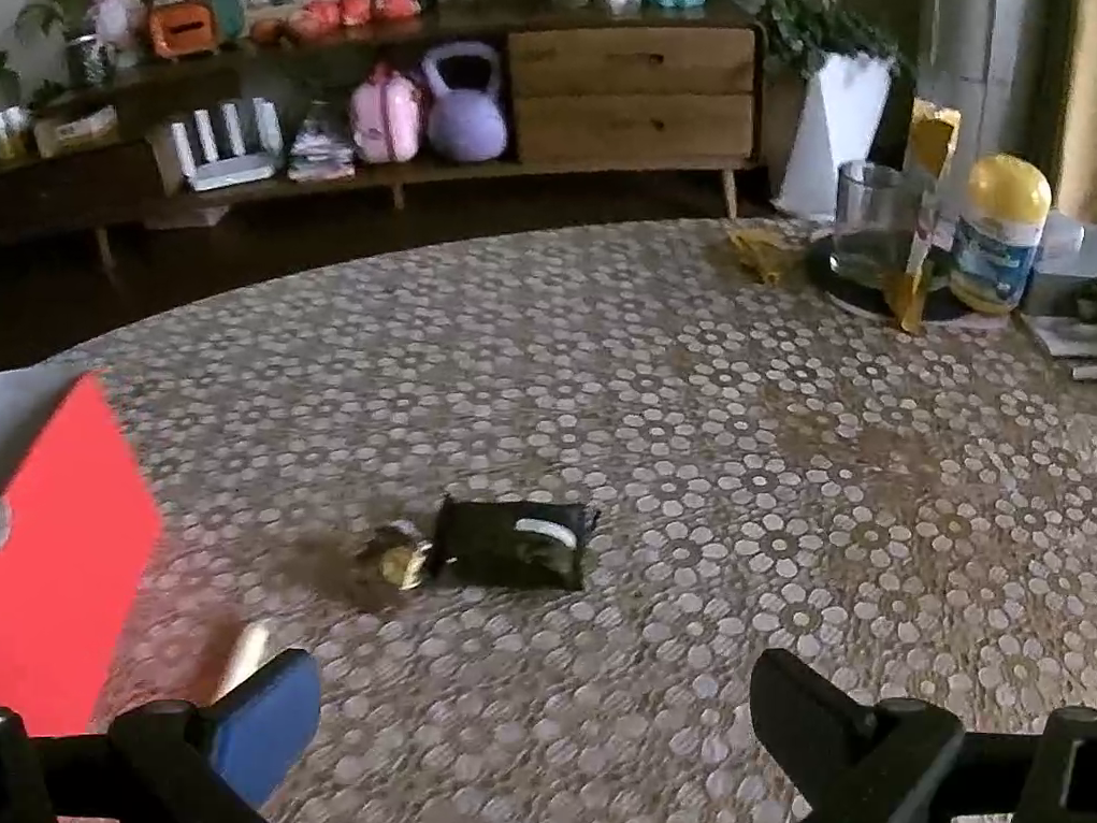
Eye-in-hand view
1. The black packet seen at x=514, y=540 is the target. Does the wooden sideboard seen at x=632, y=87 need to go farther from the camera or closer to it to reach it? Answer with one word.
Closer.
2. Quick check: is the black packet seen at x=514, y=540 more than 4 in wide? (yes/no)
No.
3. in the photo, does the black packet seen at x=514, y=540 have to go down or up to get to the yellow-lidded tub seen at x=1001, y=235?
Up.
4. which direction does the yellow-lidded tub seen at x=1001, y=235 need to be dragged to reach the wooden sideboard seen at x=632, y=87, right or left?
Left.
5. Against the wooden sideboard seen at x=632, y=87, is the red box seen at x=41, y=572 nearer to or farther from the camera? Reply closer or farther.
Closer.
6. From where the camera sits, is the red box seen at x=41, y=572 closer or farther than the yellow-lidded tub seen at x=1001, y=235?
Closer.
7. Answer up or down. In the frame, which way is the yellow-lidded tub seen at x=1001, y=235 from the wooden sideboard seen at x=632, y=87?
Down.
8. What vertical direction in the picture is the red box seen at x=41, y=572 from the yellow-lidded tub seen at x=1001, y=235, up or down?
Down.
